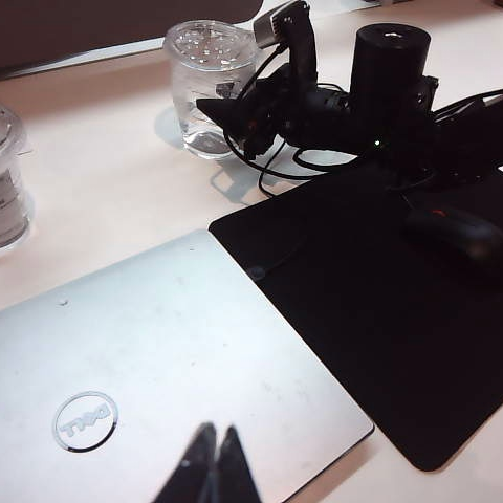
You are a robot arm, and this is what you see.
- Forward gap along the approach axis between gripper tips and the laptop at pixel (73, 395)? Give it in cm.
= 17.2
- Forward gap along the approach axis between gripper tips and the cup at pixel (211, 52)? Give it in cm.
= 43.1
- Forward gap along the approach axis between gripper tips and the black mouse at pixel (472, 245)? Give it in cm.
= 33.7
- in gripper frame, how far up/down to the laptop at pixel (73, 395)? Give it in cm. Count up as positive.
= -16.4
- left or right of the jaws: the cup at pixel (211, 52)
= left
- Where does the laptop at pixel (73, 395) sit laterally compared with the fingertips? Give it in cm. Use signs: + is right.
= -12.3
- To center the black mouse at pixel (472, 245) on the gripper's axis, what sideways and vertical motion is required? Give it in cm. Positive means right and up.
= [20.2, -13.5]
